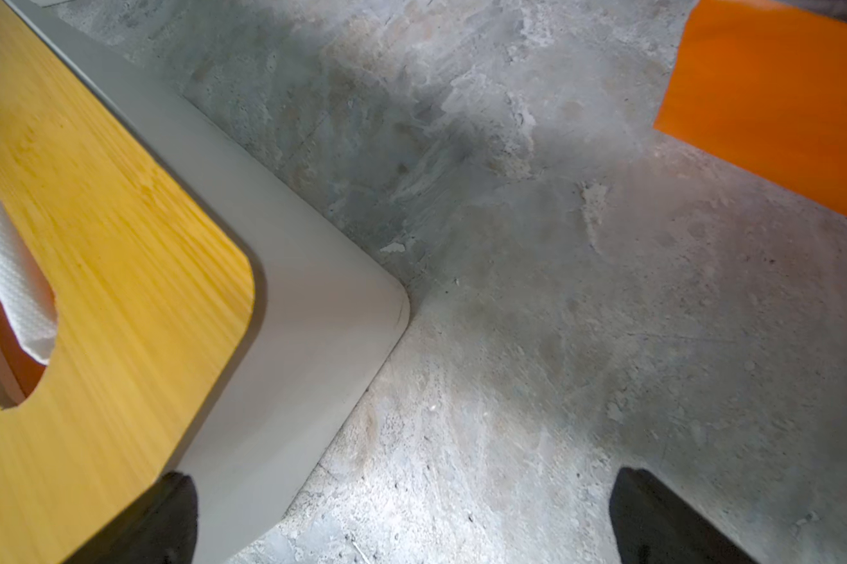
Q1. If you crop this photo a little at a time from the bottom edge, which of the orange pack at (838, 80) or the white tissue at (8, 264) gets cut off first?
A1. the white tissue

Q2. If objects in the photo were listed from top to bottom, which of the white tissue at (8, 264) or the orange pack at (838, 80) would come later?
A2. the white tissue

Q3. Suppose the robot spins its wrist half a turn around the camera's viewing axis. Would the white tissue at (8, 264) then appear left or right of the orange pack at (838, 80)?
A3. right

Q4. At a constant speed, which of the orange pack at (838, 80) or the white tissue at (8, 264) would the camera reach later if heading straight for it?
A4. the white tissue

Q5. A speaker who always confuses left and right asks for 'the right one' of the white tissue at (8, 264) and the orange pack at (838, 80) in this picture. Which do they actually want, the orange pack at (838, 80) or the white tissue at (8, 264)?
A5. the white tissue

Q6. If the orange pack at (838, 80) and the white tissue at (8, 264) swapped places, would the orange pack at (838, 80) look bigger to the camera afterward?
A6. no

